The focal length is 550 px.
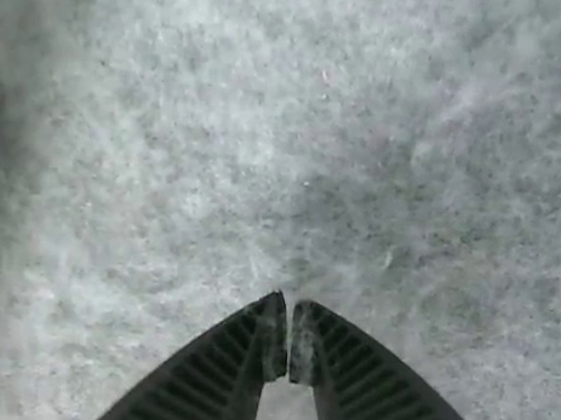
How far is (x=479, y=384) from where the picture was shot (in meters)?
0.131

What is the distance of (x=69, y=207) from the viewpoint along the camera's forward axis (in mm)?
128

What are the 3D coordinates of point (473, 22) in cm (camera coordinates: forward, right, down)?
(11.5, 4.1, -4.0)

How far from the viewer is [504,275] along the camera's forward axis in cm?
12.4

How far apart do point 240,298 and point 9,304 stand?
0.180ft

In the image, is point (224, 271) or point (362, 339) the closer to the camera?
point (362, 339)

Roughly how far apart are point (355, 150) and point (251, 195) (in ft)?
0.084

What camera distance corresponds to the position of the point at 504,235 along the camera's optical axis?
123 mm

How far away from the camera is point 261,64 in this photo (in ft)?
0.393

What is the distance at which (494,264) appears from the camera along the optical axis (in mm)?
124

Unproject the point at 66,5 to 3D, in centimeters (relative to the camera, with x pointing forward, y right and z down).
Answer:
(12.0, -4.5, -4.3)

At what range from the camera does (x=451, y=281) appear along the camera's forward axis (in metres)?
0.125

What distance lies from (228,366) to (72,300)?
50 millimetres

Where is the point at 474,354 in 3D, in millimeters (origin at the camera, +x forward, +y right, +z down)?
(129, 46, 34)

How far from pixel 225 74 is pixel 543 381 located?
0.104m

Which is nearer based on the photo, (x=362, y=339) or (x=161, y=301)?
(x=362, y=339)

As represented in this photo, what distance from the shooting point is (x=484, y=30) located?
4.52 inches

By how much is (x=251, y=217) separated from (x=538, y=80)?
0.069m

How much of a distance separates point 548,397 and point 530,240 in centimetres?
4.0

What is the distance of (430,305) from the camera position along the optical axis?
12.7 cm

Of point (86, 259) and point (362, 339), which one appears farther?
point (86, 259)
